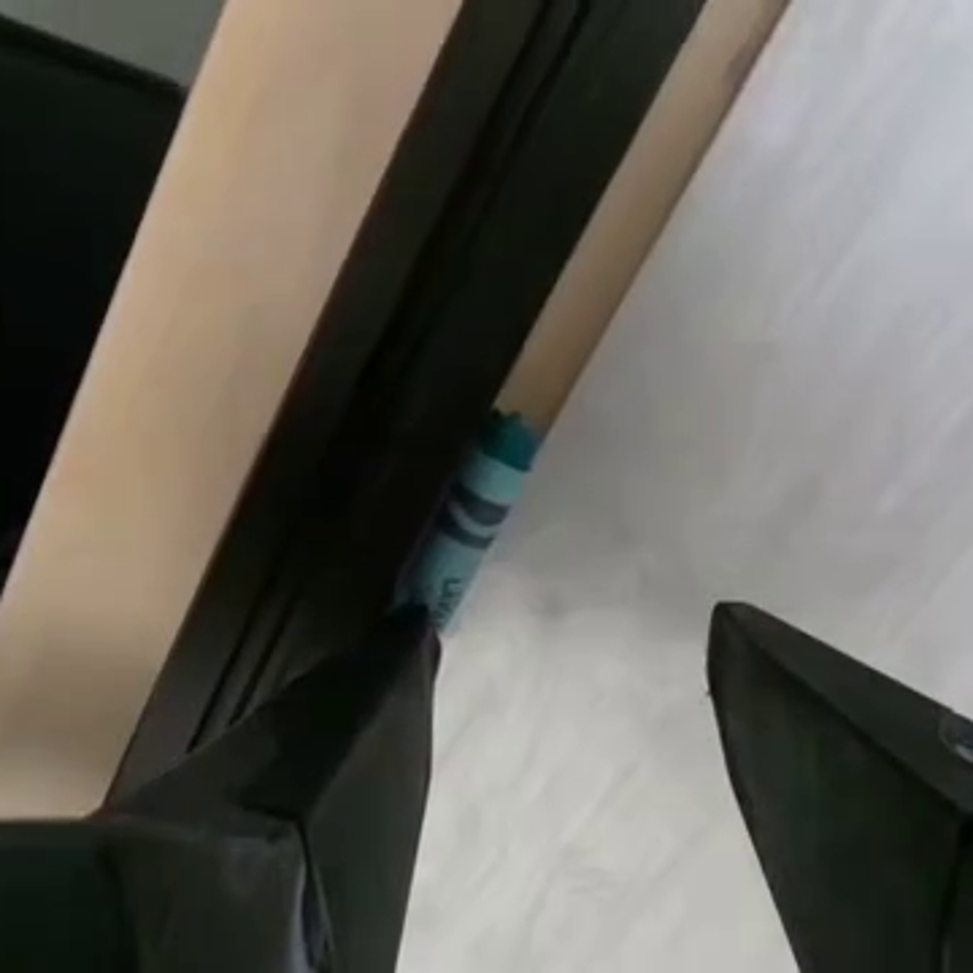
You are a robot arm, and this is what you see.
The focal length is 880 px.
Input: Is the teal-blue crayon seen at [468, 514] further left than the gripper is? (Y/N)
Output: Y
